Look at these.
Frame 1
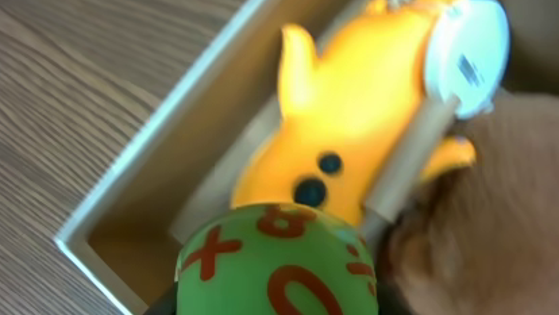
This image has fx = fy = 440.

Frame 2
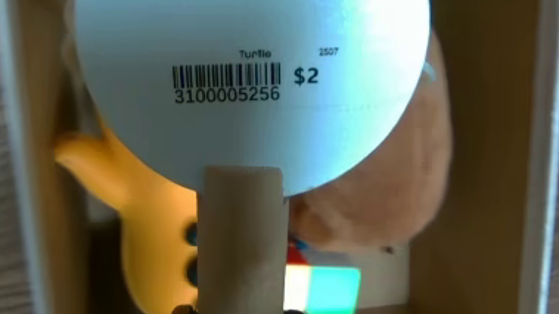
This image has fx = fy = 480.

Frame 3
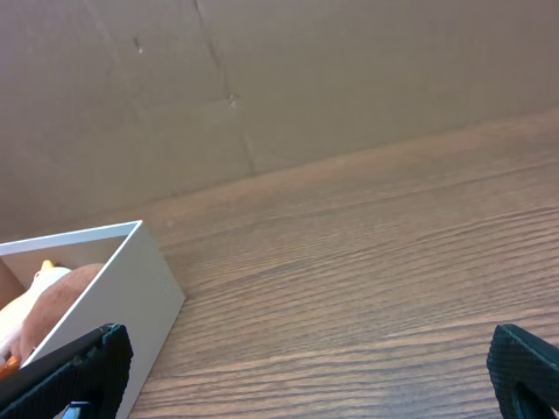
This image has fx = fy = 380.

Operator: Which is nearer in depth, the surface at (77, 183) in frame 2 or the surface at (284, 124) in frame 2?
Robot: The surface at (284, 124) in frame 2 is closer.
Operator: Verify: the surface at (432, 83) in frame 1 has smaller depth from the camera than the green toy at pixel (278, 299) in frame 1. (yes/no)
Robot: No
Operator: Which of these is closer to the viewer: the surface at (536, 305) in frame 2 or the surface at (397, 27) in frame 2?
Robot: Pretty sure it's the surface at (397, 27) in frame 2.
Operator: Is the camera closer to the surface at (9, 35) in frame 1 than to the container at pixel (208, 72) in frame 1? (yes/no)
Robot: No
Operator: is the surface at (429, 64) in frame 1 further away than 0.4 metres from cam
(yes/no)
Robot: No
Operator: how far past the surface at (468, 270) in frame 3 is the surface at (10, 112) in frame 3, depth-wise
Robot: It's 0.271 metres deeper.
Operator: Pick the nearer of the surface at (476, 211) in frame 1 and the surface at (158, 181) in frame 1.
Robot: That's the surface at (476, 211) in frame 1.
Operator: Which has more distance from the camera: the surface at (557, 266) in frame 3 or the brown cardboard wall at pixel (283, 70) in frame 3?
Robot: the brown cardboard wall at pixel (283, 70) in frame 3
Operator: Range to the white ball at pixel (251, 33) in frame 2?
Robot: Looks like 0.071 metres.
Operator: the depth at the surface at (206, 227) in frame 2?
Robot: About 0.080 metres from the camera.
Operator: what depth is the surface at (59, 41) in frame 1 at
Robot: Approximately 0.275 metres.
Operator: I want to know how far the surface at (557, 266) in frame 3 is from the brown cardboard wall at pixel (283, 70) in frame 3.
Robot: ~0.422 metres
